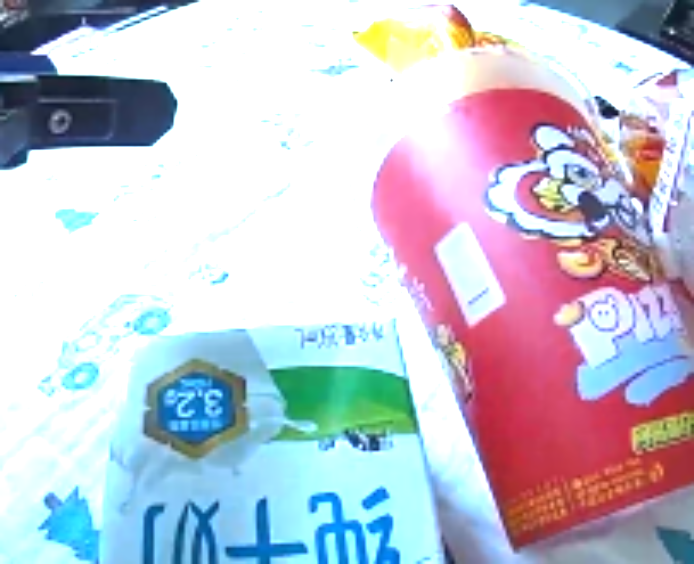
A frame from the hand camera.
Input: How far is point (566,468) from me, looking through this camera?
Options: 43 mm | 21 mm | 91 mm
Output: 91 mm
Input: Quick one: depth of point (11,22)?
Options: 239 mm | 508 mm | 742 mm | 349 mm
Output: 742 mm
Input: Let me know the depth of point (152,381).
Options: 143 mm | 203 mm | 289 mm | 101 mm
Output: 101 mm
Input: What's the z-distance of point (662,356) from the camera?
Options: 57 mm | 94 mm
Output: 94 mm
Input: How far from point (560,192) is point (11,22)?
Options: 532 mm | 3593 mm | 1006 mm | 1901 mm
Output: 1006 mm
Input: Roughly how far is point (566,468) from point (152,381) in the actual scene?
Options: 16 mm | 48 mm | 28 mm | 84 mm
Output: 84 mm
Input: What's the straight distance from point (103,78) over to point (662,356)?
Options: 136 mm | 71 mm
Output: 136 mm
